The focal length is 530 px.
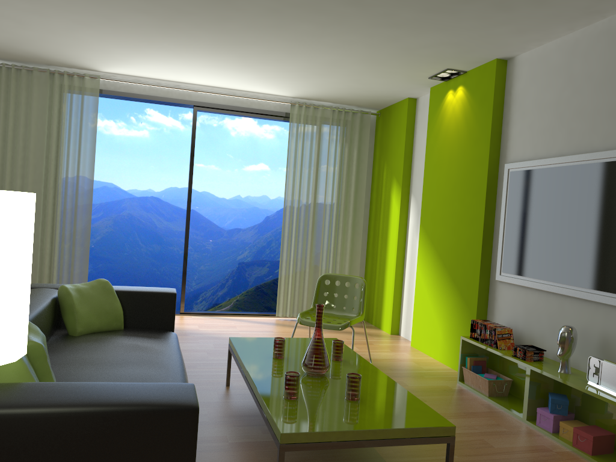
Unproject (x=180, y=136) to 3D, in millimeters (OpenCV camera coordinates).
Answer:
(-2888, -2151, 12109)

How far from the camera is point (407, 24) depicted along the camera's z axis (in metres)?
3.75

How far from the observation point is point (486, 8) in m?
3.38

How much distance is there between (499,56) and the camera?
4.28 meters

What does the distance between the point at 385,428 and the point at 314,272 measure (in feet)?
13.8

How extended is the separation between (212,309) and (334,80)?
820 centimetres

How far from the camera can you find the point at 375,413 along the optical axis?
248 centimetres

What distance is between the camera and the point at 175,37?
4.40 metres

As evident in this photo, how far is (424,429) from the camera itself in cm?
235

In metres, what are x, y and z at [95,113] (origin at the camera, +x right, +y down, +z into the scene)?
(-2.28, -1.26, 5.73)

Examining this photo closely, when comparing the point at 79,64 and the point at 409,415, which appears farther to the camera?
the point at 79,64

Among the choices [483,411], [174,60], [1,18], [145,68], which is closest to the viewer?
[483,411]

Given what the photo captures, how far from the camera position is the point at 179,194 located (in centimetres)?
1216

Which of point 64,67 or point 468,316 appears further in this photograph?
point 64,67

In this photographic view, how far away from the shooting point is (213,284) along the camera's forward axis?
1242 centimetres

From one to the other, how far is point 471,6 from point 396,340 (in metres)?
3.45

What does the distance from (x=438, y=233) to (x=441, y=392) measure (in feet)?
5.30

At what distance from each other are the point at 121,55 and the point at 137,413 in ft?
14.0

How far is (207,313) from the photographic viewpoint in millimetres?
6309

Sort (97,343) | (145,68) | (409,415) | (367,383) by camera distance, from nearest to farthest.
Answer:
(409,415) < (367,383) < (97,343) < (145,68)

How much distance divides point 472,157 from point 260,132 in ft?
27.7

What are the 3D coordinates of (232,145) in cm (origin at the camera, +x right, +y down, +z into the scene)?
(-175, -198, 1239)

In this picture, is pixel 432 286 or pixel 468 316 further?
pixel 432 286
